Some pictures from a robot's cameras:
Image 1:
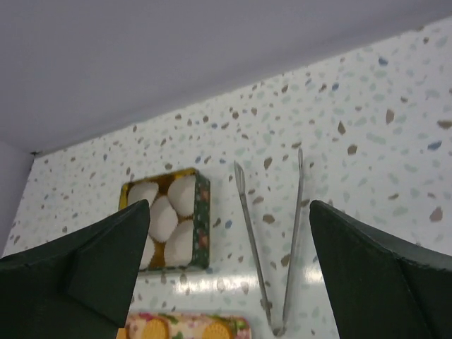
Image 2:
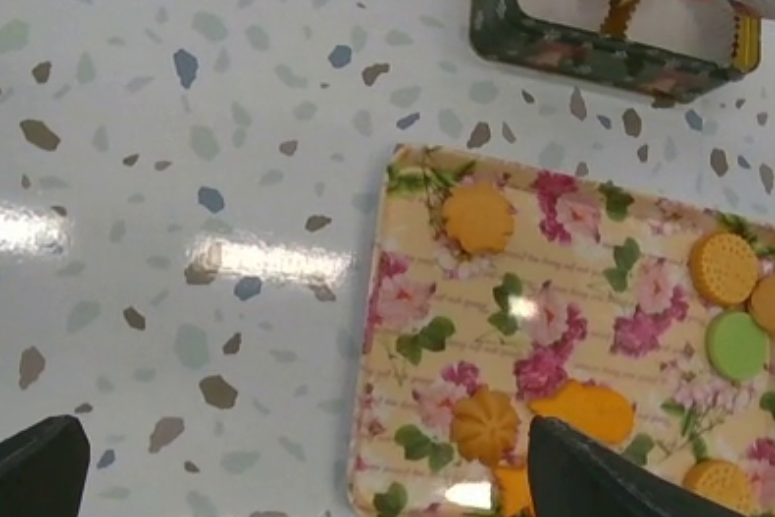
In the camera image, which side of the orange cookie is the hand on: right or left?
left
